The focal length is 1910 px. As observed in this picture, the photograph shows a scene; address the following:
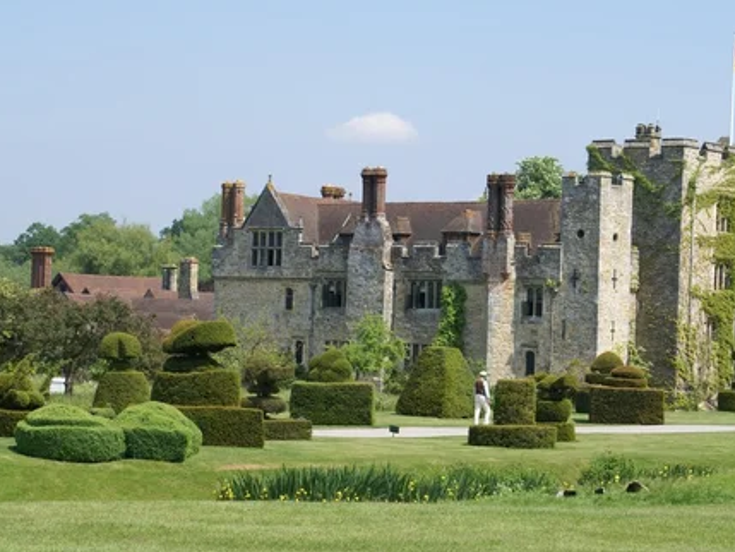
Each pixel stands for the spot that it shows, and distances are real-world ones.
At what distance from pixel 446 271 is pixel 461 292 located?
1112mm

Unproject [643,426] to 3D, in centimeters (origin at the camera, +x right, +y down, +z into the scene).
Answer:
(847, 461, 5862)

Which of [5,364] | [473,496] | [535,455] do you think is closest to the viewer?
[473,496]

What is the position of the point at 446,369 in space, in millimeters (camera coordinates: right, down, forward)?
(2500, 2962, 60532)

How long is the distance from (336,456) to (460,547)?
16.7 meters

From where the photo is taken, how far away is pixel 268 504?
94.8ft

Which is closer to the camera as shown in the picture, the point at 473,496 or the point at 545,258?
the point at 473,496

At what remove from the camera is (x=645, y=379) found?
61.7m

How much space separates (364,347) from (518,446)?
29.0 meters

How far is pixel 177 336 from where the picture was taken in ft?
145

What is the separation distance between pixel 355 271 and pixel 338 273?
128 cm

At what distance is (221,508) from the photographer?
27820 millimetres

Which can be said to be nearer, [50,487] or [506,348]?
[50,487]

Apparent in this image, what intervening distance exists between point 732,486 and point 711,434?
1849 cm

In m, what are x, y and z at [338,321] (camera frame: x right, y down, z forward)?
(-1.20, 1.87, 78.57)

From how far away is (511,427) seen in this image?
4569 cm

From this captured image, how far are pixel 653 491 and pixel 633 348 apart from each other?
1640 inches

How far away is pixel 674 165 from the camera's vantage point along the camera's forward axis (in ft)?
248

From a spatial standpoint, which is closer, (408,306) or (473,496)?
(473,496)

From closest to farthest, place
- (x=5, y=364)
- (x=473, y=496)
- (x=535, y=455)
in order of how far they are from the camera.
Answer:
(x=473, y=496), (x=535, y=455), (x=5, y=364)

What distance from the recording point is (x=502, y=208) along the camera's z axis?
73.7m

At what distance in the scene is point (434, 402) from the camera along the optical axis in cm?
6047

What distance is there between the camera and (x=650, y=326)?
75550mm
